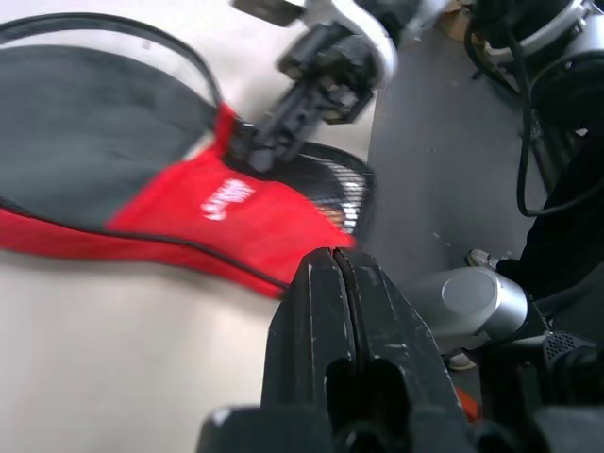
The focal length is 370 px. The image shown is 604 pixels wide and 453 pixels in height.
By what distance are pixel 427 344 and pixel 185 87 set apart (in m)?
0.278

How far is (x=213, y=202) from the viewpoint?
214 millimetres

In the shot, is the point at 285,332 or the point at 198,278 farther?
the point at 198,278

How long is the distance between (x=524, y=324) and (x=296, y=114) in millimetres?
249

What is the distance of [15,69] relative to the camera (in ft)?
0.774

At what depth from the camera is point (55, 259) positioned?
0.596ft

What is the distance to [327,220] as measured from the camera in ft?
0.718

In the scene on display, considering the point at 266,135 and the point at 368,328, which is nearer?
the point at 368,328

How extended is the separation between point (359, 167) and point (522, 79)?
14.3cm

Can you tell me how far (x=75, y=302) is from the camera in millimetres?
173

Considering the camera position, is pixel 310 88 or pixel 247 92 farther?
pixel 247 92

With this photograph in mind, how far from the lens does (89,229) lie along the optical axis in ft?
0.588

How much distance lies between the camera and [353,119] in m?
0.254

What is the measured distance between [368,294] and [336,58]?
18.3 cm

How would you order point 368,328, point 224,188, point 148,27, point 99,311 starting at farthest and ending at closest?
1. point 148,27
2. point 224,188
3. point 99,311
4. point 368,328

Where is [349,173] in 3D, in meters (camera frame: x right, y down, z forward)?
(0.033, -0.038, 0.259)

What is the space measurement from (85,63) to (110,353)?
207mm

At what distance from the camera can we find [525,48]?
10.50 inches

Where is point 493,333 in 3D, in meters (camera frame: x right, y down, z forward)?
(0.159, 0.088, 0.309)

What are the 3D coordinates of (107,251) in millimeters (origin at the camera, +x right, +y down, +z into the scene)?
(-97, 12, 185)

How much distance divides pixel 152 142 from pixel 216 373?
0.151 m

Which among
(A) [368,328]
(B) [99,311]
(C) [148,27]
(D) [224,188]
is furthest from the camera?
(C) [148,27]

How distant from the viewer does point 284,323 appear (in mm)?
69
